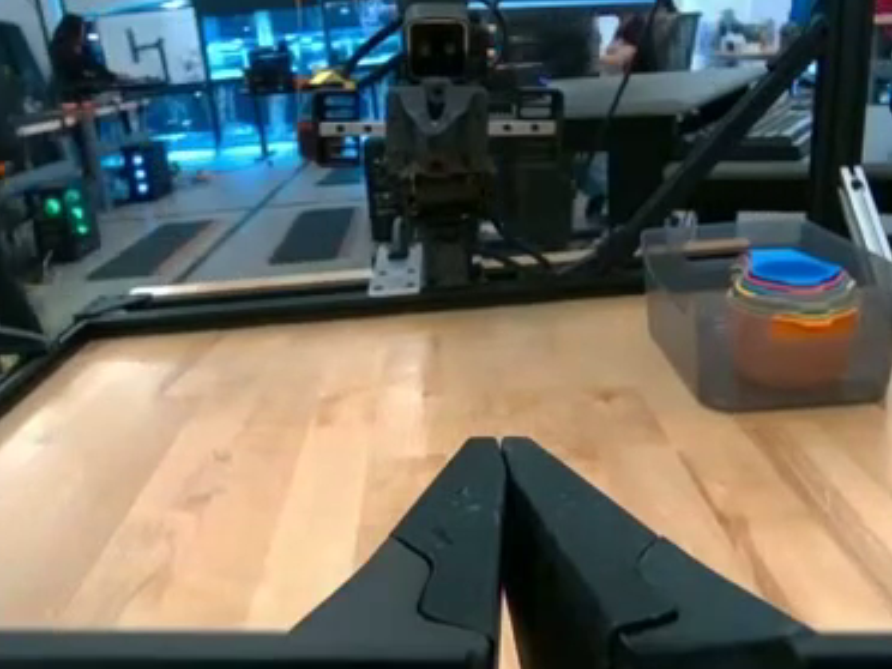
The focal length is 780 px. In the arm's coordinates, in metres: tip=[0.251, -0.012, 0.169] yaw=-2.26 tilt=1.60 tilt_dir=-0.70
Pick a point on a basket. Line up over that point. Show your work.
Basket: pixel (713, 344)
Going straight down, the gripper lands: below the image
Error right in the image ≈ 0.161 m
Error up in the image ≈ 0.384 m
Image right, in the arm's axes = (cos(yaw), sin(yaw)) = (cos(-2.26), sin(-2.26)) = (-0.636, -0.772)
Image up, in the arm's axes = (-sin(yaw), cos(yaw)) = (0.772, -0.636)
Move = error right × image right + error up × image up = 0.161 × (-0.636, -0.772) + 0.384 × (0.772, -0.636) = (0.194, -0.369) m
Target = tip + move = (0.251, -0.012) + (0.194, -0.369) = (0.445, -0.381) m
Length of the move = √(0.194² + (-0.369)²) = 0.417 m
Lined up to begin with (within 0.02 m)? 0.417 ≥ 0.02, so no
